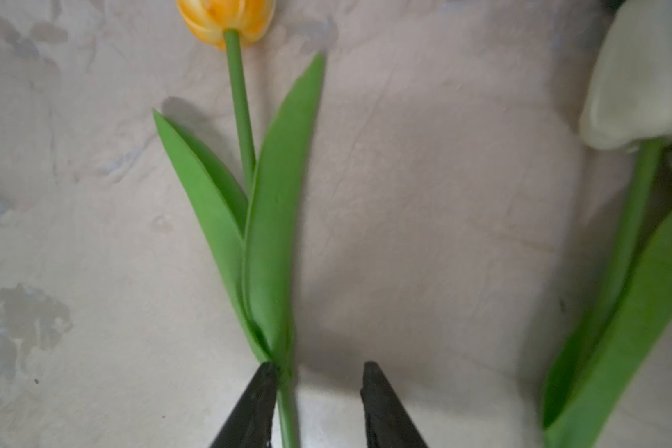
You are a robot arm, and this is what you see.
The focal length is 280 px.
Does the yellow tulip at (218, 7) appear on the left or right relative to the tool tip? left
Need the left-right offset of the green tulip stem at (231, 34) wrt the fingertips. Report lengths in cm. Write numbers in words. three centimetres left
Tell me the distance from the viewpoint to the green tulip stem at (231, 34). Report lengths in cm. Write numbers in words. ten centimetres
Lateral offset direction of the white tulip at (644, 78) relative to the TCP: left or right? right
The white tulip at (644, 78) - up or down from the gripper axis in the wrist image? up
How far into the scene is the white tulip at (644, 78), counting from the camera? Report lengths in cm. Write numbers in words. seven centimetres
Gripper vs the yellow tulip at (218, 7) in the camera picture: move up or move down to point straight at it? up
